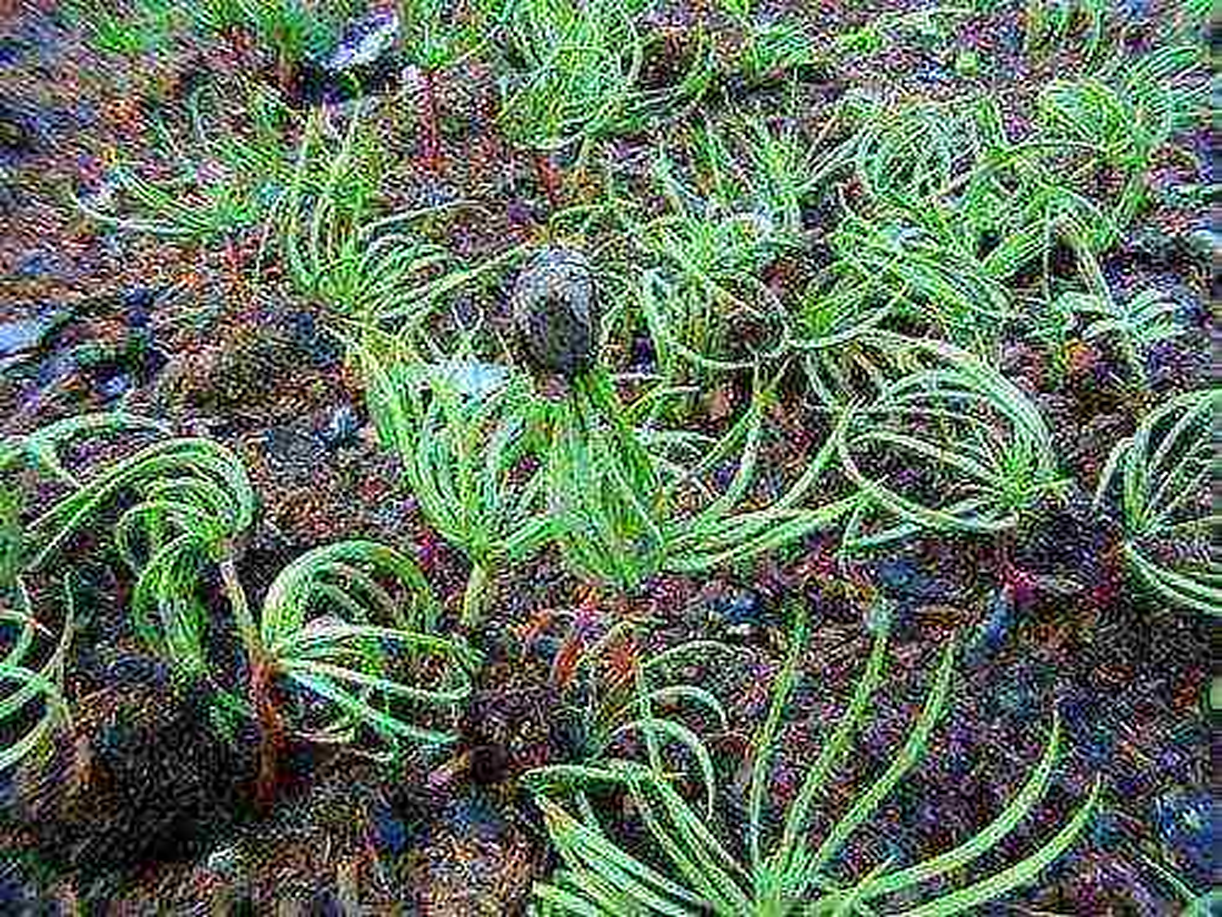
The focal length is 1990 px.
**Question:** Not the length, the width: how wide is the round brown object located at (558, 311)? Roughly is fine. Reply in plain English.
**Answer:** My estimate is 0.01 metres.

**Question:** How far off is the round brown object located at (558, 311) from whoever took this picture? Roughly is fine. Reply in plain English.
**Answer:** Estimated at 0.21 metres.

